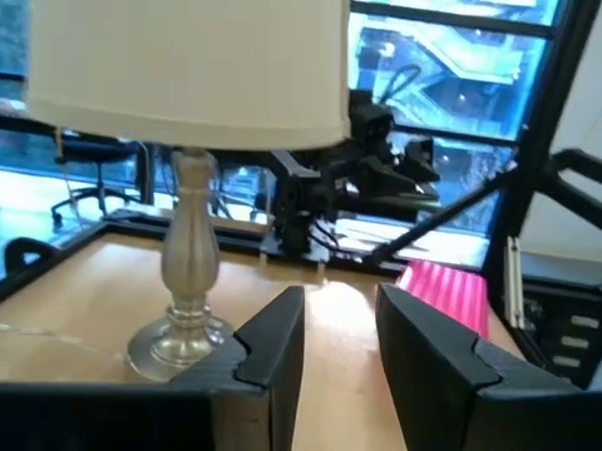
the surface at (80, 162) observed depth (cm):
238.8
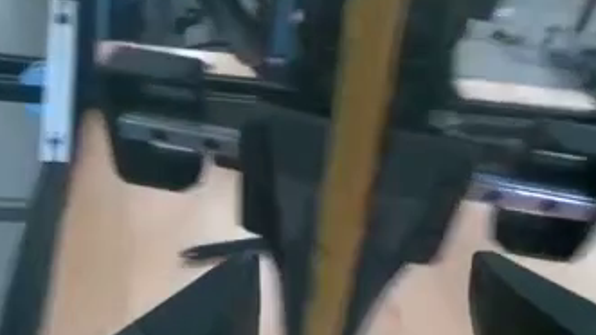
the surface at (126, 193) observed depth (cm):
49.8
